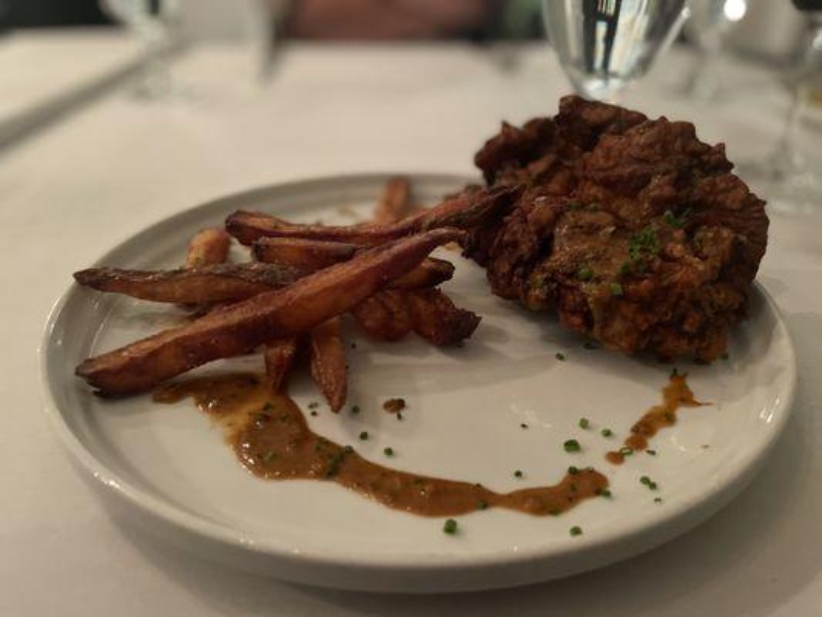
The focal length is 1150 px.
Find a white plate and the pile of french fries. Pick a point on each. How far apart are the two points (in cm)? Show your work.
White plate: at (431, 429), depth ≈ 39.7 cm
Pile of french fries: at (299, 292), depth ≈ 40.7 cm
Offset in the image plane ≈ 6.6 cm
Depth offset = 40.7 − 39.7 = 1.0 cm
Total distance = √(offset in the image plane² + depth offset²) = √(6.6² + 1.0²) = 6.7 cm
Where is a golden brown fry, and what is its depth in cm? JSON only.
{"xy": [259, 318], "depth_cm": 40.3}
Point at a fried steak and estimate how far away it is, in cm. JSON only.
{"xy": [623, 229], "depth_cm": 43.8}
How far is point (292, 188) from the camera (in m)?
0.56
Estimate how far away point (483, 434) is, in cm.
39.5
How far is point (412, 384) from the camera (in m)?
0.42
